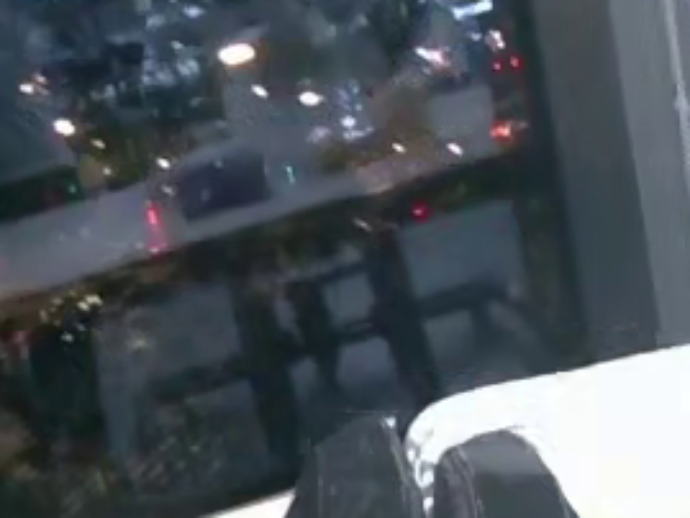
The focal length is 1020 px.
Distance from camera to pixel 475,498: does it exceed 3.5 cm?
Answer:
Yes
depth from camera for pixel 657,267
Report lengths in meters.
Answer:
Maybe 0.887 m.
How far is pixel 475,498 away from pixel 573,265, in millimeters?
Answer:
Around 886 mm.
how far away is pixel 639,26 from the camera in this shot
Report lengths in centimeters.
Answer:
It's about 83.0 cm away.
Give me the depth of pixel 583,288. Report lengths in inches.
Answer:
Close to 37.0 in.
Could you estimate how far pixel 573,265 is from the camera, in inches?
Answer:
Somewhere near 37.0 in.
